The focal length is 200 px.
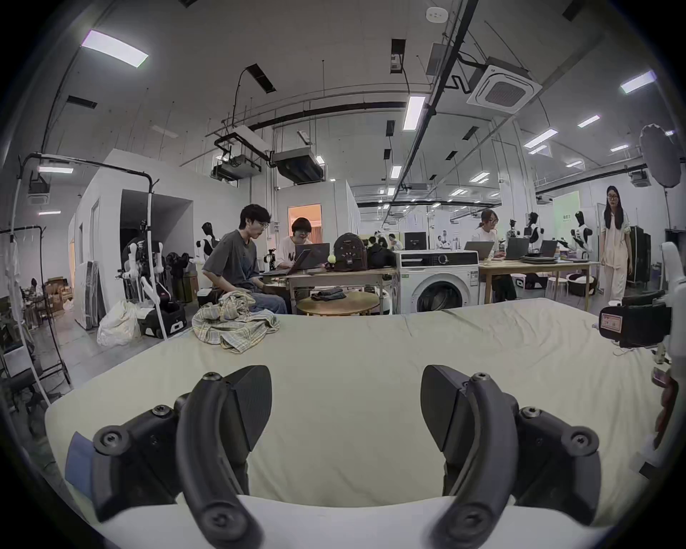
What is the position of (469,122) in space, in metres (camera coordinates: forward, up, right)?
(4.575, 4.997, 4.142)

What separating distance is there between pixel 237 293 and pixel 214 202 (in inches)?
193.77

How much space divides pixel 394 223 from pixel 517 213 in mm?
4493

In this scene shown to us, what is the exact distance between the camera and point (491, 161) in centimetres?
495.2

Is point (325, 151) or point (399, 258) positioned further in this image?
point (325, 151)

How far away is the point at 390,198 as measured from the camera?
7.524 meters

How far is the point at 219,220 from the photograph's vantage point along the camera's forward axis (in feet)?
14.988

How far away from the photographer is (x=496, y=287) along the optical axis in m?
1.822

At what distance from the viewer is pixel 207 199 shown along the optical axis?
13.586ft

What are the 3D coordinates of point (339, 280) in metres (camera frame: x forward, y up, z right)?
(1.452, -0.038, -0.026)

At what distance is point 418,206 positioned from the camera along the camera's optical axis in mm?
7345

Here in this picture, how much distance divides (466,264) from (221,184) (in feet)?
19.338

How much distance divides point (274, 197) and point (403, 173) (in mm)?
4523

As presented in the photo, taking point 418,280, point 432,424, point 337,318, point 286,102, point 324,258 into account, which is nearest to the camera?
point 432,424

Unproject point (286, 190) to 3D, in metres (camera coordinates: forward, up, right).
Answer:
(6.003, 2.717, -1.835)

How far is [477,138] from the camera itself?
16.813ft

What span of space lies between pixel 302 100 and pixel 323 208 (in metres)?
3.272

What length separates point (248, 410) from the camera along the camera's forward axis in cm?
8.3

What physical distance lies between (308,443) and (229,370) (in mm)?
335

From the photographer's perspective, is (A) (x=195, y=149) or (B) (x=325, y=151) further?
(B) (x=325, y=151)

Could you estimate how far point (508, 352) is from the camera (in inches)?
17.33

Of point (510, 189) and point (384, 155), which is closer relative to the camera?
point (510, 189)

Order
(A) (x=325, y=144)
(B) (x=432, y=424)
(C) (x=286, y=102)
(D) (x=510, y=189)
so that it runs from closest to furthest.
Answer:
(B) (x=432, y=424), (C) (x=286, y=102), (D) (x=510, y=189), (A) (x=325, y=144)
